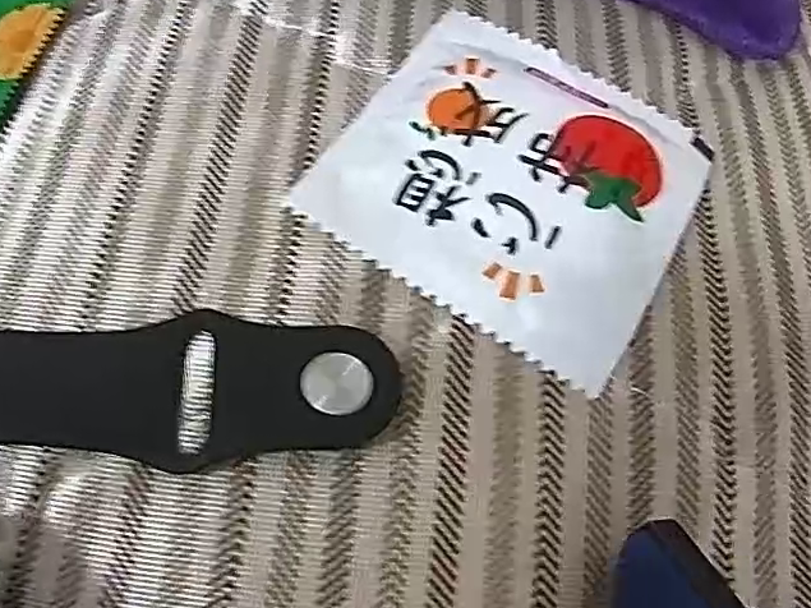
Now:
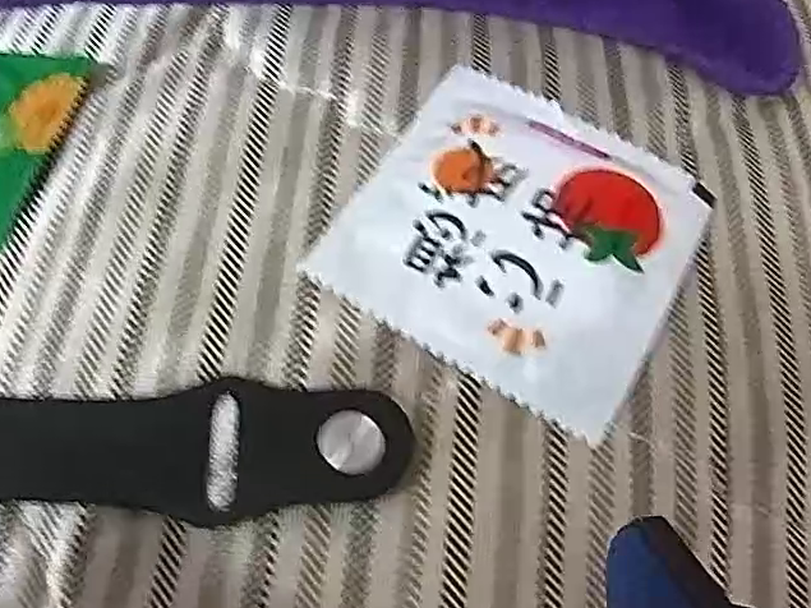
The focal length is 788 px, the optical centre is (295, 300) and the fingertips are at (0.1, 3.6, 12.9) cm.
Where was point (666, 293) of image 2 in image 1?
[667, 243]
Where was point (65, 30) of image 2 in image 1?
out of view
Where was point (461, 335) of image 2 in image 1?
[454, 277]
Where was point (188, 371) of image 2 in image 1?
[159, 304]
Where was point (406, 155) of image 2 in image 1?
[398, 93]
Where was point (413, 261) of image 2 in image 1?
[403, 199]
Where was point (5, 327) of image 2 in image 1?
out of view
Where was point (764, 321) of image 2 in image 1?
[765, 279]
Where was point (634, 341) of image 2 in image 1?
[635, 289]
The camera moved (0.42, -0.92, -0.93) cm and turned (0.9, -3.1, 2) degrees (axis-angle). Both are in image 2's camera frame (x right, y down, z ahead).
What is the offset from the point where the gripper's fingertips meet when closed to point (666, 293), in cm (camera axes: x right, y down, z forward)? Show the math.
Same point in image 1: (667, 243)
Lens distortion: too large to triangulate
Depth ≈ 13.8 cm
Right of the camera ≈ 7.0 cm
Down from the camera ≈ -0.1 cm
From the fingertips = (right, down, depth) - fingertips = (7.0, -0.1, 13.8) - (0.1, 3.6, 12.9) = (6.9, -3.7, 0.9) cm
Between the fingers? no
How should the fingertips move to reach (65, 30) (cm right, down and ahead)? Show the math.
Same point in image 1: out of view, so can't triangulate
Depth ≈ 19.1 cm
Right of the camera ≈ -6.0 cm
Down from the camera ≈ -7.1 cm
From the fingertips = (right, down, depth) - fingertips = (-6.0, -7.1, 19.1) - (0.1, 3.6, 12.9) = (-6.1, -10.7, 6.2) cm
Between the fingers? no
